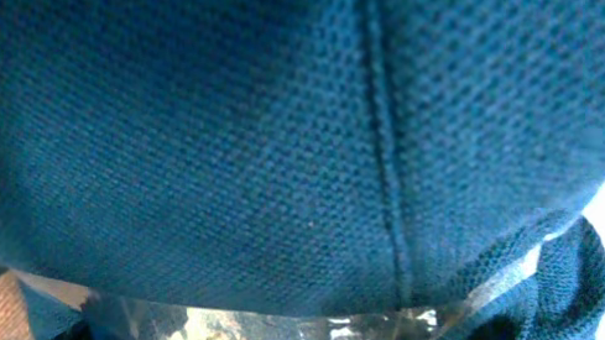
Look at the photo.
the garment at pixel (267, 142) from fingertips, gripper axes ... right 0.1 cm, then up 5.7 cm, then back 2.9 cm
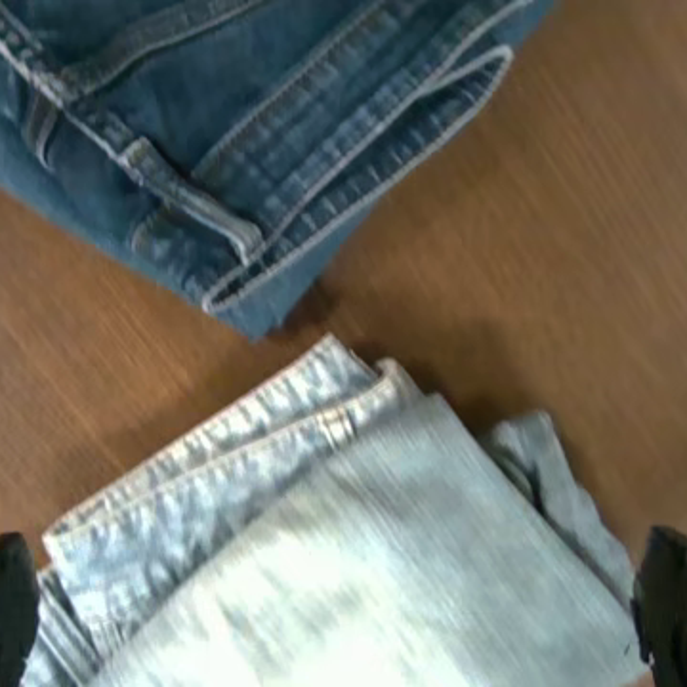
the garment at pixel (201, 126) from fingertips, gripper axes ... left 5.3 cm, then up 4.3 cm, then forward 17.8 cm
